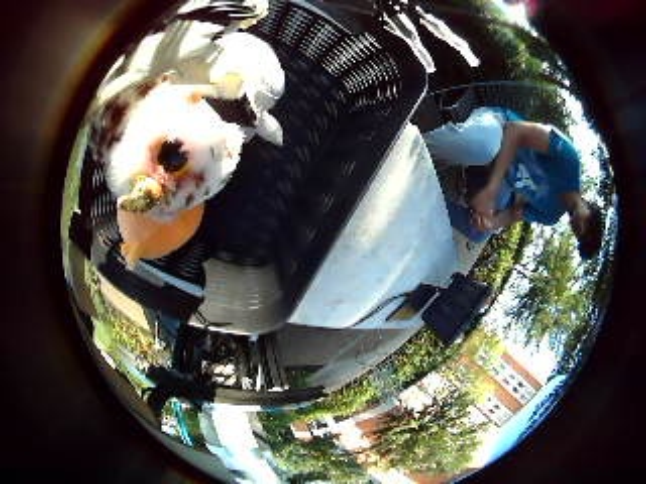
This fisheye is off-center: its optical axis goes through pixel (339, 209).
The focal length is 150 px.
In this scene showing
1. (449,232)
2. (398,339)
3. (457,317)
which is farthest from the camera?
(398,339)

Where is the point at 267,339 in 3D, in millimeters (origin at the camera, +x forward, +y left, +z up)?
(343, 202, -338)

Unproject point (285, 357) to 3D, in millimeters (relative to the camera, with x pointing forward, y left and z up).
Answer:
(1253, 570, -1488)

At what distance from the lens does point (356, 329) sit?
1.520 metres

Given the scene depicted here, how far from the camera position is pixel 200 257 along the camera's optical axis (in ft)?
0.541

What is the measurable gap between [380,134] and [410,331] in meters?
3.979

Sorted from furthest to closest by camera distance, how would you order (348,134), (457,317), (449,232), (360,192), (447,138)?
(457,317) > (449,232) > (447,138) > (348,134) > (360,192)

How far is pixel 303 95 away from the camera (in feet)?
0.579

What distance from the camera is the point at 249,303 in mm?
154

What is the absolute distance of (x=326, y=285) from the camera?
350 mm

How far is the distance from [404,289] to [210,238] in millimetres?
640

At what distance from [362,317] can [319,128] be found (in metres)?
0.592

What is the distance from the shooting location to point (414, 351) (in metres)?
2.851

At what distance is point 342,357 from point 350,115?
2.709 m

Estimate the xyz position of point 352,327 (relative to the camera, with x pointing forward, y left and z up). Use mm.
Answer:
(534, -60, -421)

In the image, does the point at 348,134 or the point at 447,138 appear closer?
the point at 348,134

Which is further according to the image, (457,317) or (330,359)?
(330,359)

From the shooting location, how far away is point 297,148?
0.205 meters

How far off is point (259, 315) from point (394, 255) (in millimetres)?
376

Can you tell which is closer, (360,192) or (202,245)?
(360,192)

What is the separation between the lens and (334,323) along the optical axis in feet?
1.476

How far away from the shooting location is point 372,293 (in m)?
0.455

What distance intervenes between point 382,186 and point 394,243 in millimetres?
171
